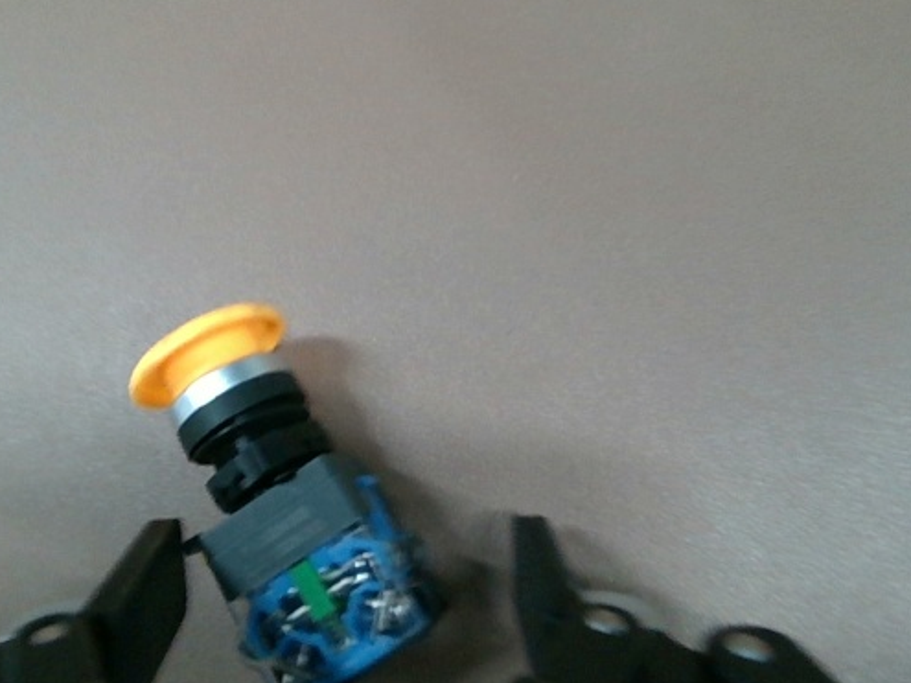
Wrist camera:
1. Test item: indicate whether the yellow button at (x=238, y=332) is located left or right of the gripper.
Left.
